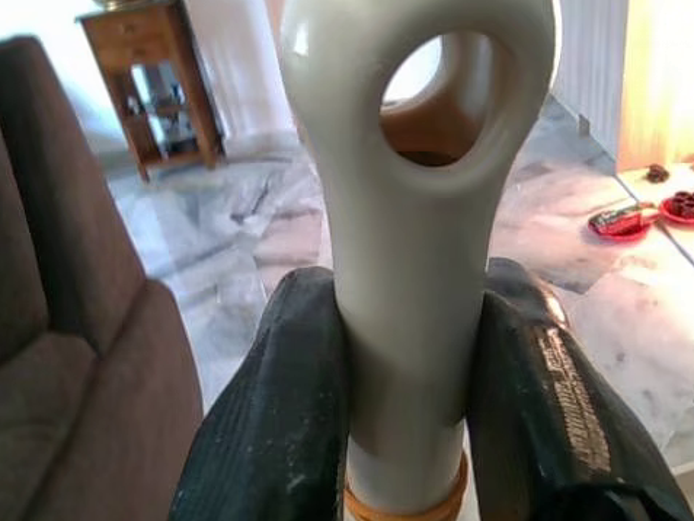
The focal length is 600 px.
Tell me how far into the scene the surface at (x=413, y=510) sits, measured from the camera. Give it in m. about 0.104 meters
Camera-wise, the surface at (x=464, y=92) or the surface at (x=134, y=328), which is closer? the surface at (x=464, y=92)
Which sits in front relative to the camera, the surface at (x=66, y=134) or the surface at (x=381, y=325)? the surface at (x=381, y=325)
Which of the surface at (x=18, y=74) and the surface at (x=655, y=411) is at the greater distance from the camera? the surface at (x=655, y=411)
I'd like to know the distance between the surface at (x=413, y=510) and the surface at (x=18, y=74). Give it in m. about 0.882 meters
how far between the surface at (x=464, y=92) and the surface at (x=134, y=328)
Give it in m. about 0.856 meters
